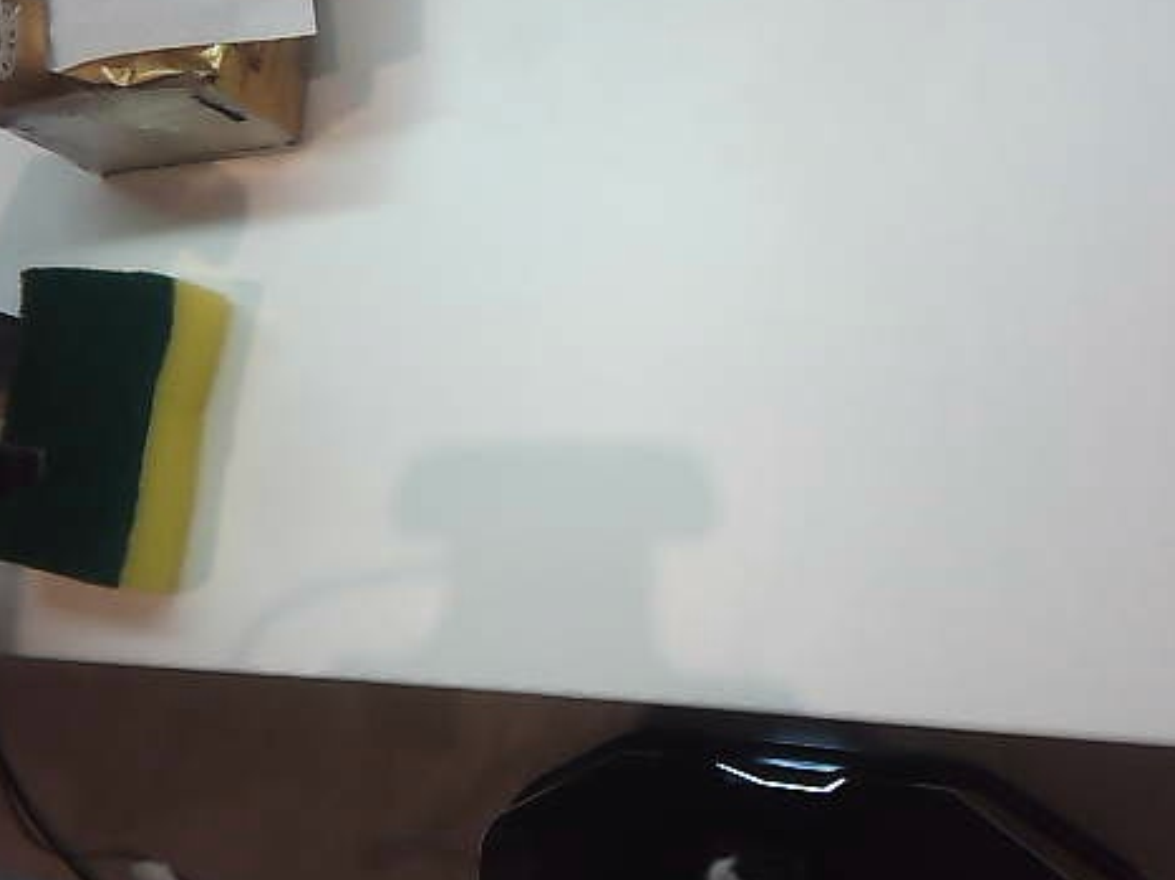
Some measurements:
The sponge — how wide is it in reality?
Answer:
roughly 0.071 metres
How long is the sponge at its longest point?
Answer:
roughly 0.100 metres
